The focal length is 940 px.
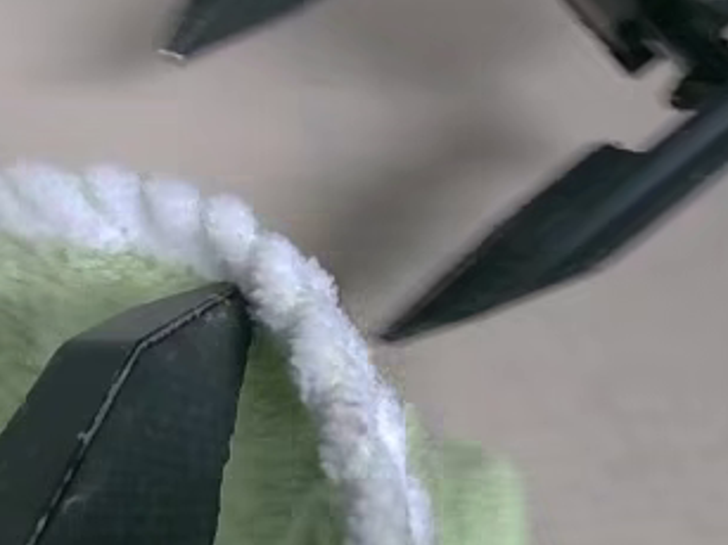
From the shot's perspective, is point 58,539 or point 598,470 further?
point 598,470

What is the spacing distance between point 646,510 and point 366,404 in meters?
0.102

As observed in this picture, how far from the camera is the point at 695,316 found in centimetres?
20.1

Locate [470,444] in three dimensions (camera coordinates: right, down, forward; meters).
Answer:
(0.020, 0.032, 0.177)

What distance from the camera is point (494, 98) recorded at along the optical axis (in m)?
0.218

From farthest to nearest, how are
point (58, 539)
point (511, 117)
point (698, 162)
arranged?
point (511, 117)
point (698, 162)
point (58, 539)

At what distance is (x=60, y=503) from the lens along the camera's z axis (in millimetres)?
65

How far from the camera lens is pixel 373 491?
93 millimetres

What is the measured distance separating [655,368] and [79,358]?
144 mm

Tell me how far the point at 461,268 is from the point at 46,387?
0.315ft

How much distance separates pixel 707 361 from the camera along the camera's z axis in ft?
0.645

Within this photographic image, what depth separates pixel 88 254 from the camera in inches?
4.20

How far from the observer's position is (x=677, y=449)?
0.186 metres

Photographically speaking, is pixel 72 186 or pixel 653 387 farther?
pixel 653 387

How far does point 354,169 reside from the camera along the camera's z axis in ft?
0.663

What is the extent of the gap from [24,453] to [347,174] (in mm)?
138

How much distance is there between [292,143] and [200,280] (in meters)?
0.103

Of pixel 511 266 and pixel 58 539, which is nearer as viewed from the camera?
pixel 58 539

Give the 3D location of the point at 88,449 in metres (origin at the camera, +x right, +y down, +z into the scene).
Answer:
(-0.019, 0.012, 0.069)

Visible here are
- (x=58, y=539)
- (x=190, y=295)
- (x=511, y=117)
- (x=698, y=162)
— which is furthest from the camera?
(x=511, y=117)

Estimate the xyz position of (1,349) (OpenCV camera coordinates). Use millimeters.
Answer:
(-39, 8, 107)

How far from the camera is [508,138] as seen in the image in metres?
0.213
